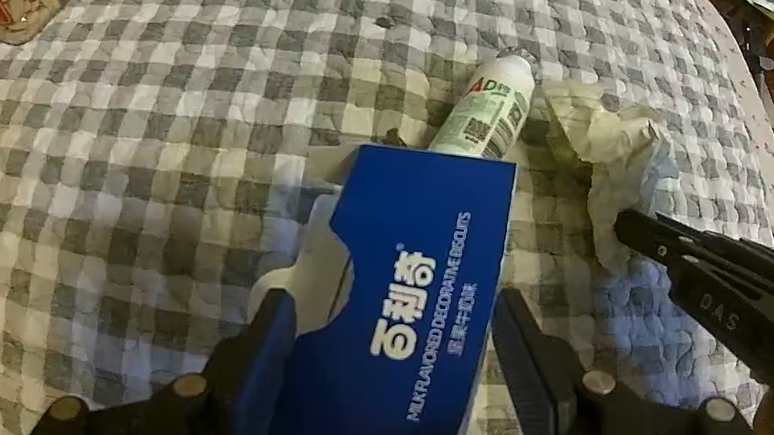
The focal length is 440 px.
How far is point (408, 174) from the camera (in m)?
0.130
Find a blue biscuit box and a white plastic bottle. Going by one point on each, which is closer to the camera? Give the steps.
Blue biscuit box: at (379, 383), depth: about 9.7 cm
White plastic bottle: at (482, 125), depth: about 20.0 cm
Depths: 9.7 < 20.0
Closer: blue biscuit box
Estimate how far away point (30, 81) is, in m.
0.207
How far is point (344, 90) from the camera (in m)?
0.233
